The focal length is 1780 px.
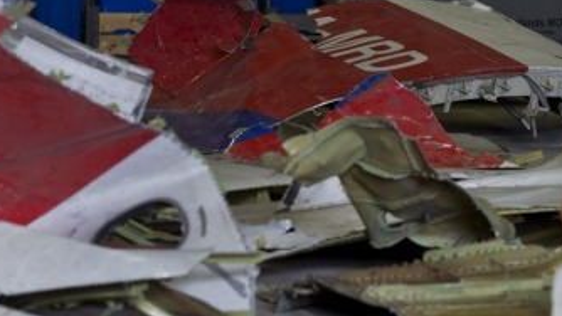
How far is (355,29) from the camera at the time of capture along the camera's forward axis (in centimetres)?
834

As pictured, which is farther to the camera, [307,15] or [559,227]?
[307,15]

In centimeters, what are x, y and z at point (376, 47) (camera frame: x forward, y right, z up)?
(797, 43, 49)

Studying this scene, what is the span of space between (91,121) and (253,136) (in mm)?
2519

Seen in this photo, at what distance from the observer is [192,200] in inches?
163

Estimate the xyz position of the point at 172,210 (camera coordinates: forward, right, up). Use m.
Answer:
(5.40, -0.33, -0.16)

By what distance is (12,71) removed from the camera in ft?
14.7

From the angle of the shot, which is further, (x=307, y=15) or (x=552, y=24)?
(x=552, y=24)

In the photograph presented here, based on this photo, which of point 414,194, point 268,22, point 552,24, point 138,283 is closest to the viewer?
point 138,283

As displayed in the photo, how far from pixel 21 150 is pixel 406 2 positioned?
4.58 meters

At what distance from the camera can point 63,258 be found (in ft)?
13.0

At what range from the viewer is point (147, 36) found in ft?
27.5

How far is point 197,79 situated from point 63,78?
12.0ft

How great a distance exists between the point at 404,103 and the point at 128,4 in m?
4.10

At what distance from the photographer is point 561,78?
25.1ft

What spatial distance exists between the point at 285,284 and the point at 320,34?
11.4 ft

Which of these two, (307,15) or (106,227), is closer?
(106,227)

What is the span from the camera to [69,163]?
13.9 ft

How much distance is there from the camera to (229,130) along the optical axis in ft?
23.6

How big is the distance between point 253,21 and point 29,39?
372 cm

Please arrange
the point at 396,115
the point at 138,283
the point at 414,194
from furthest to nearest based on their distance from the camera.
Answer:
1. the point at 396,115
2. the point at 414,194
3. the point at 138,283

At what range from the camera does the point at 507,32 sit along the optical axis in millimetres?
8356

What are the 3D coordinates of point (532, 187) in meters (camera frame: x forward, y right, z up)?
(5.58, 0.79, -0.09)
